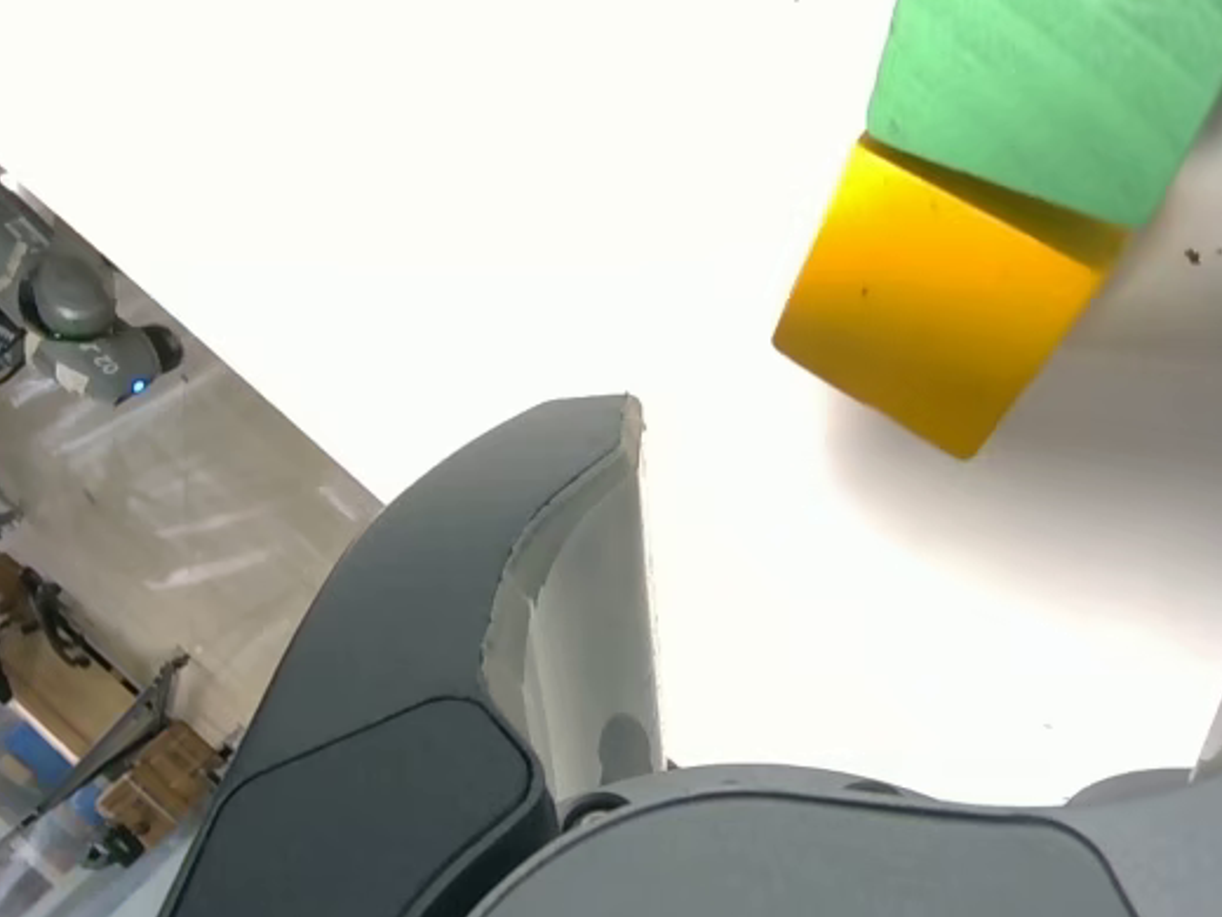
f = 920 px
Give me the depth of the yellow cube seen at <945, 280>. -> around 5.3 inches
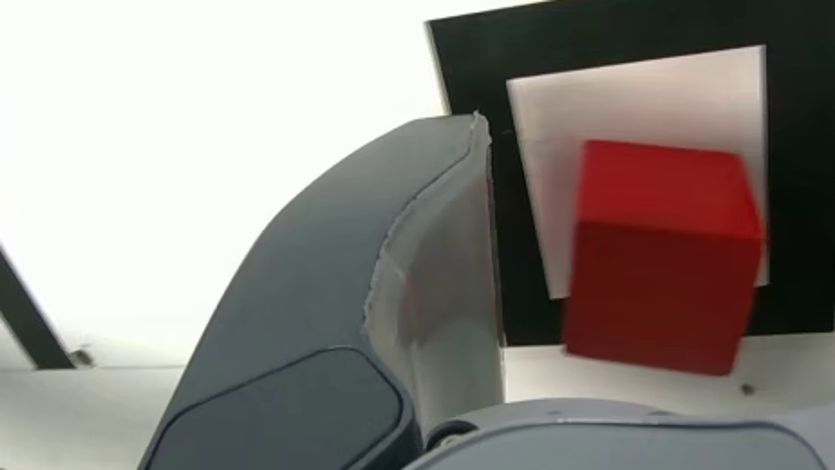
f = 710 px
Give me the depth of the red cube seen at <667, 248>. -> around 6.0 inches
